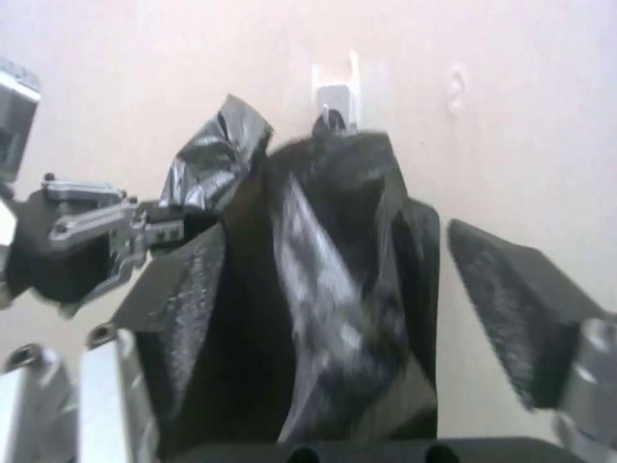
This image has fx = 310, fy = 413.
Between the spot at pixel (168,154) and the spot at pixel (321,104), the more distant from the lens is the spot at pixel (168,154).
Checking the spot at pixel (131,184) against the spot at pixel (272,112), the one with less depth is the spot at pixel (272,112).
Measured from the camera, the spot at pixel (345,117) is 35.2 cm away.
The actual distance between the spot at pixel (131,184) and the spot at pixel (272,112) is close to 25.1 cm.
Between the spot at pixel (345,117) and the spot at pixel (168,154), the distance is 26.7 cm.
